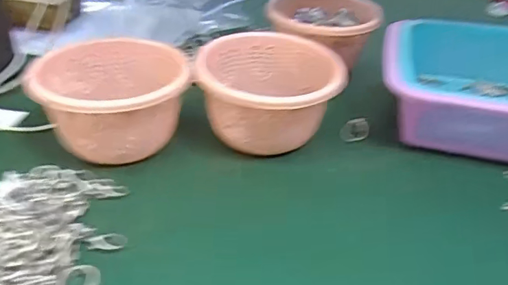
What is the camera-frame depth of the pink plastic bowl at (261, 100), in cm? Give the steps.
Edge pixels: (195, 79), (348, 79)
Real size parallel to the image plane ≈ 16.7 cm
Size in pixels = 348 − 195 = 153 px
Focal length ≈ 480 px
Distance = focal length × real size ÷ size in pixels = 480 × 16.7 ÷ 153 = 52.4 cm
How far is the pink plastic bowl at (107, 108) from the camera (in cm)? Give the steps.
Edge pixels: (21, 82), (191, 82)
Real size parallel to the image plane ≈ 17.4 cm
Size in pixels = 191 − 21 = 170 px
Distance = focal length × real size ÷ size in pixels = 480 × 17.4 ÷ 170 = 49.1 cm
